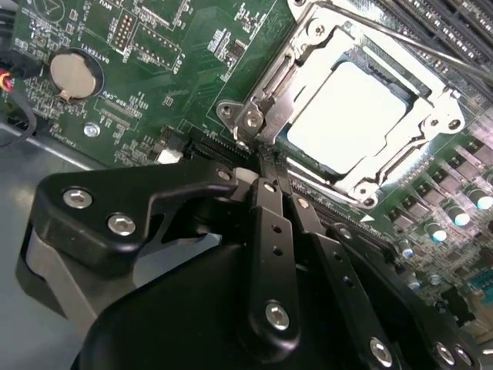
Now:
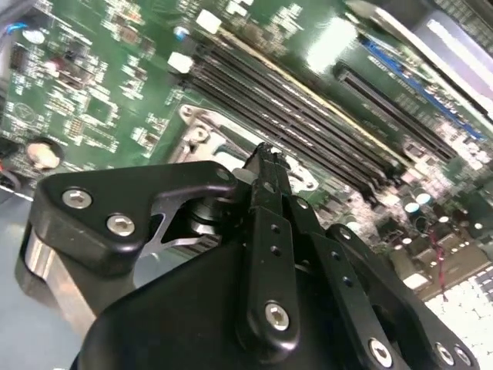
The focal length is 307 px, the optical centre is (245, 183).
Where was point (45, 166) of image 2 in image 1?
[74, 94]
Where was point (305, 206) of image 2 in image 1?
on the gripper
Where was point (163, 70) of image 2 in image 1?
out of view
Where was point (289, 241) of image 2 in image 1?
on the gripper
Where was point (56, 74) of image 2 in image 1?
out of view
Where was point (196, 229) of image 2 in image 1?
moved
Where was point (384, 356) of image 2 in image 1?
on the gripper
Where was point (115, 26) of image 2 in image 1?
out of view
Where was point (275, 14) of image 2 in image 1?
out of view
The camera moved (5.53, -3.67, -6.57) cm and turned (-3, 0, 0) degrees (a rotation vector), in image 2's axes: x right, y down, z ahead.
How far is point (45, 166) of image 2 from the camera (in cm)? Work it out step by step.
Match in image 1: (74, 94)
Lens distortion: small
With the camera's turn undone = (74, 94) rotated by (3, 0, 0) degrees = (71, 76)
Shift in y = 76 - 166 = -90 px
Pixels from centre = 76 - 183 = -107 px
Depth = (focal length * move down - pixels from centre * move ahead) / shift = (307 * (-3.67) - (-107) * (-6.57)) / (-90) = (-1126.69 - 702.99) / (-90) = -1829.68 / (-90) = 20.3 cm
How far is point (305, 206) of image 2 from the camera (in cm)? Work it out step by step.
Match in image 1: it moves with the camera, so can't triangulate
Depth by eye: about 12.4 cm
